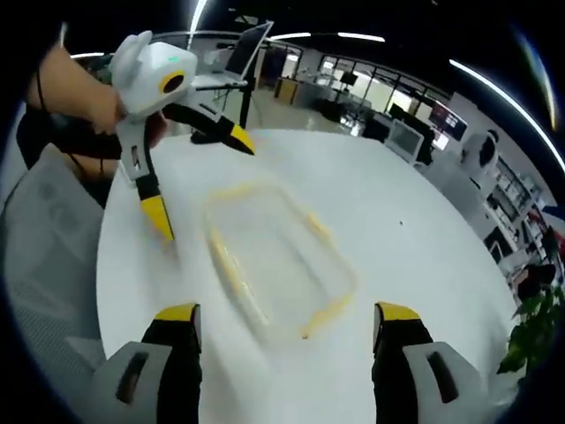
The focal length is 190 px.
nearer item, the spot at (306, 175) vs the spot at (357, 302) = The spot at (357, 302).
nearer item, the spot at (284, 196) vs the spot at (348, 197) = The spot at (284, 196).
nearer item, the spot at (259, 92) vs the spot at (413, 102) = The spot at (413, 102).
